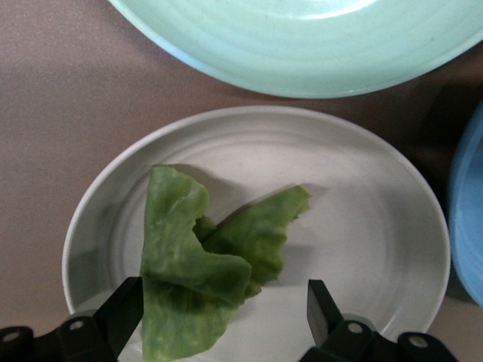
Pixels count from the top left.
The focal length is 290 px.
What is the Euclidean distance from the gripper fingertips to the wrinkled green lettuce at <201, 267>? About 4.8 centimetres from the wrinkled green lettuce at <201, 267>.
